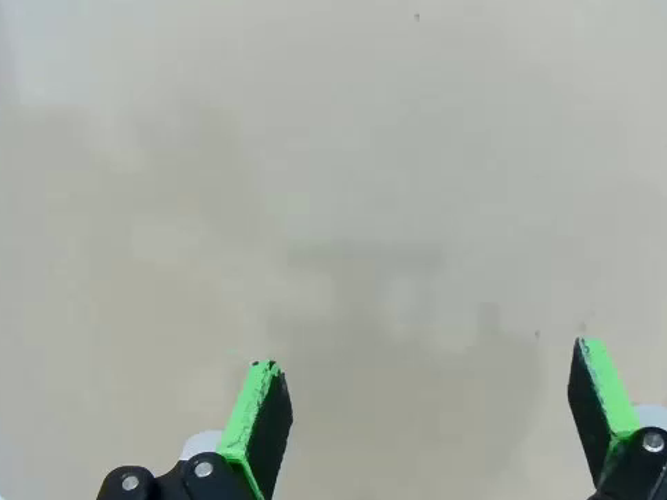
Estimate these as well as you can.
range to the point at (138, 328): 247mm.
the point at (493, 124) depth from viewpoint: 263mm.
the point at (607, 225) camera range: 256mm.
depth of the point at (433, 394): 244mm.
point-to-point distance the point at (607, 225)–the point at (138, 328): 265mm.
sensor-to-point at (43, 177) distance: 257mm.
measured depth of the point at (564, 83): 267mm.
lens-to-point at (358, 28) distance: 270mm.
